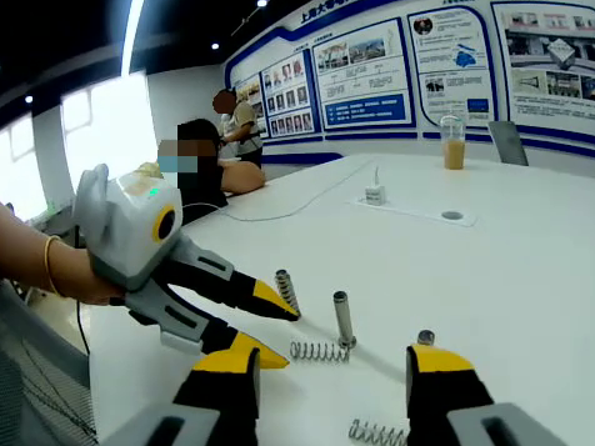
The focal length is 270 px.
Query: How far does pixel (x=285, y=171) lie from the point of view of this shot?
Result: 402.1cm
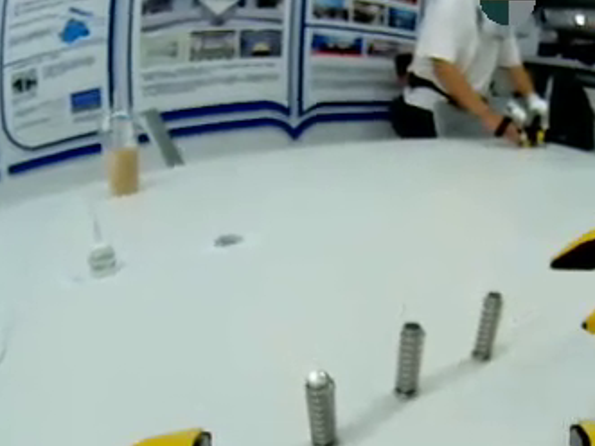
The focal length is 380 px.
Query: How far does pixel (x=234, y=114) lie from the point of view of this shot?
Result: 219.0cm
